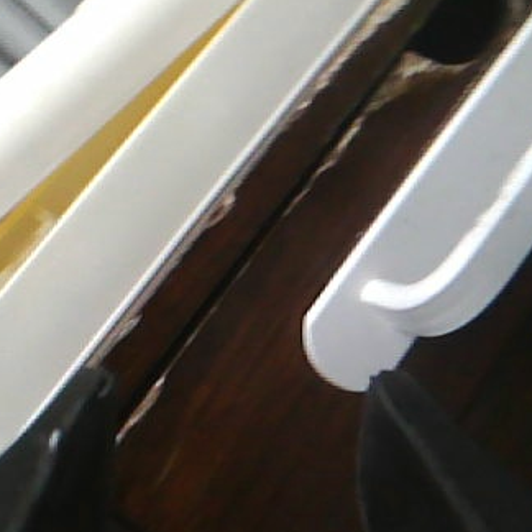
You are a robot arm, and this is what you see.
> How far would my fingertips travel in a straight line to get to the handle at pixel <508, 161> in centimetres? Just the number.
13.5
